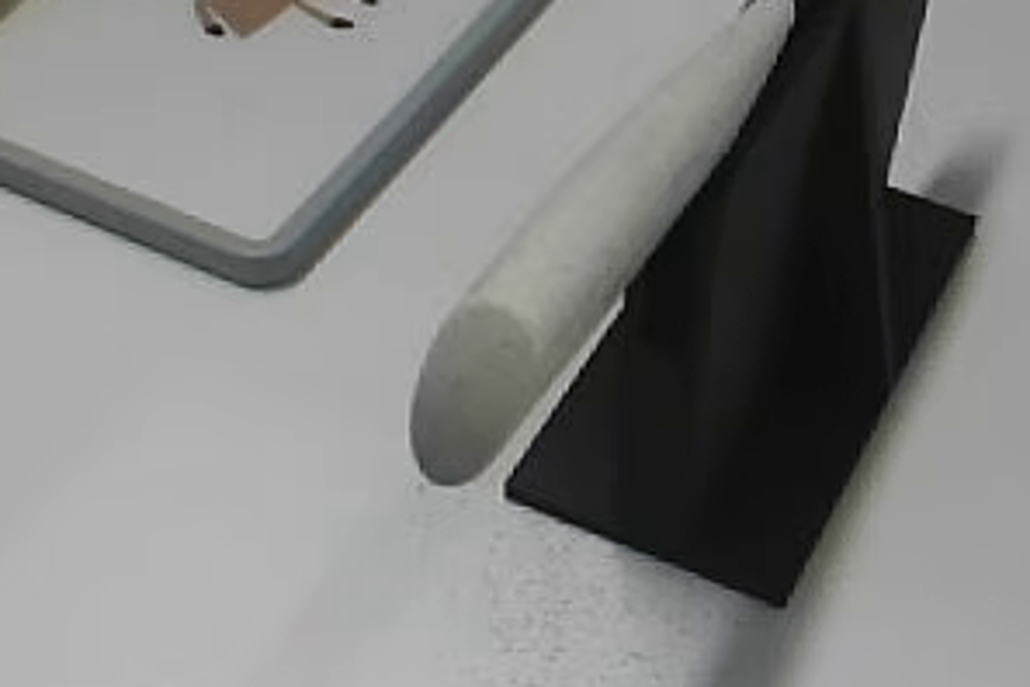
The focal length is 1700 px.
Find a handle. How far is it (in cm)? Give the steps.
Position in the image: (535, 303)
Edge pixels: (553, 194), (640, 262)
Size in pixels = sqrt((640 - 553)**2 + (262 - 194)**2) = 110 px
Actual size ~ 1.9 cm
Depth = focal length * actual size / size in pixels = 1700 * 1.9 / 110 = 29.4 cm
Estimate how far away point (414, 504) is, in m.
0.430
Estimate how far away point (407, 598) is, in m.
0.413
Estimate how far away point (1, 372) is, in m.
0.448
